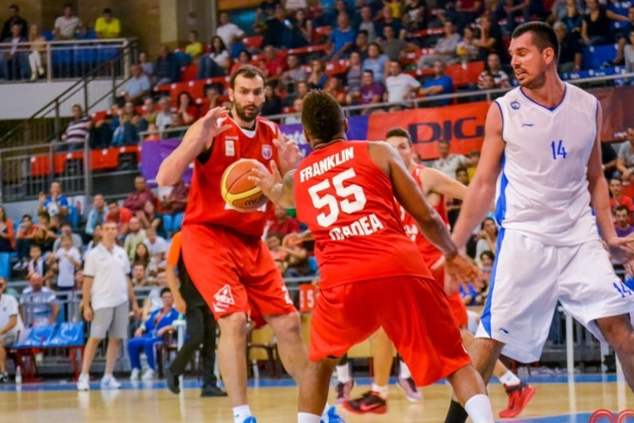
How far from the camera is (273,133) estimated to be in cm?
783

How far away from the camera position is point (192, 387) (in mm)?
15340

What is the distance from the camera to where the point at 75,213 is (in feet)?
75.7

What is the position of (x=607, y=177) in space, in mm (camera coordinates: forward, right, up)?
(17102, 4204, 492)

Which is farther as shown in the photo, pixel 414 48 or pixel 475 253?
pixel 414 48

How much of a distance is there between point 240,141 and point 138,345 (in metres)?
10.5

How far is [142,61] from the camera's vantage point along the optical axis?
27438mm

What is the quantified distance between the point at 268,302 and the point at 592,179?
7.88 ft

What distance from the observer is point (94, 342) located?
16329 millimetres

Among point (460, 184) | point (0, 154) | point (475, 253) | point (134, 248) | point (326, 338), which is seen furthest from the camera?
point (0, 154)

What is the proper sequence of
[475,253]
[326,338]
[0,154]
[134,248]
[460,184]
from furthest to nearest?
[0,154], [134,248], [475,253], [460,184], [326,338]

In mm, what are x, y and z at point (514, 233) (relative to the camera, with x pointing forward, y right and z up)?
(5995, 1002, -109)

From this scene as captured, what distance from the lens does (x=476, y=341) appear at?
6025 millimetres

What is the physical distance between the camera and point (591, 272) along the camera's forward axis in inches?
230

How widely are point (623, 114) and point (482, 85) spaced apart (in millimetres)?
2913

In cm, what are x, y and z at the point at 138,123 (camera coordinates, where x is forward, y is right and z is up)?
(2420, -364, 179)

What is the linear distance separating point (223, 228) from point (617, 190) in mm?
9042

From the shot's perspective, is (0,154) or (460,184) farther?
(0,154)

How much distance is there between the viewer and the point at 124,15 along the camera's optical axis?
3124 centimetres

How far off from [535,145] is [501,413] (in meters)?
3.62

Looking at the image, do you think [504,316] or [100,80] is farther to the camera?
[100,80]

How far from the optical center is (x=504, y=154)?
609 cm

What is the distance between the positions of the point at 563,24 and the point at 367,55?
4.20 m
